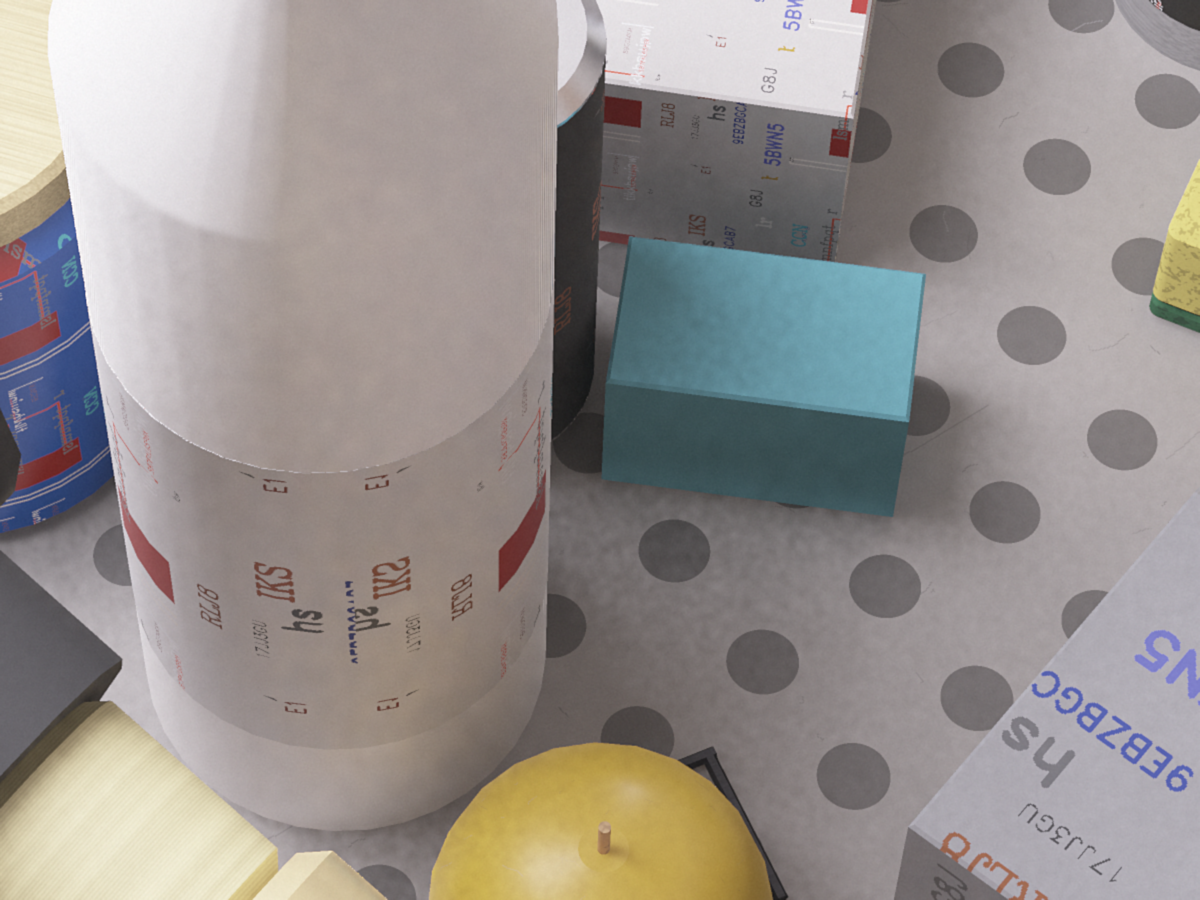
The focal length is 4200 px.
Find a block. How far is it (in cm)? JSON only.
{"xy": [761, 376], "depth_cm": 91.1}
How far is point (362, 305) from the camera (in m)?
0.72
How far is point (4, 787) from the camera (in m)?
0.67
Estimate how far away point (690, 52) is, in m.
0.93
